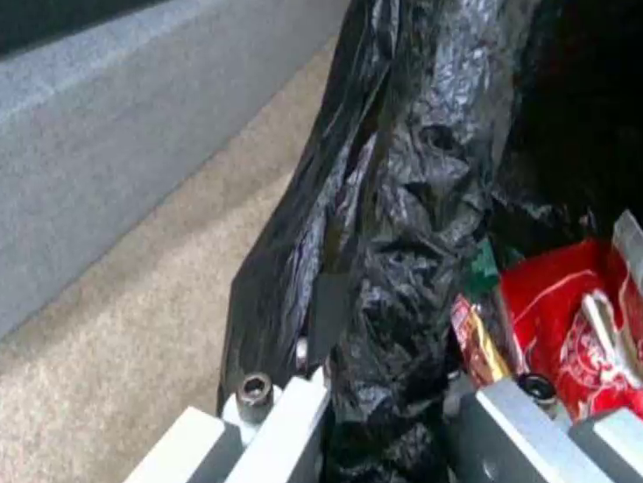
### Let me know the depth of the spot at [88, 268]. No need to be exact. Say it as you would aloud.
Forty-five centimetres.

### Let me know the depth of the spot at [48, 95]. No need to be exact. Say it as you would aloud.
Thirty-two centimetres.

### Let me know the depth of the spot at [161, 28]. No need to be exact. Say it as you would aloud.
Thirty-eight centimetres.

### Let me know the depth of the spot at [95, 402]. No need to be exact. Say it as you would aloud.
Thirty-nine centimetres.

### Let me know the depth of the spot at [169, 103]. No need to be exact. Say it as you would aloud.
Forty-three centimetres.

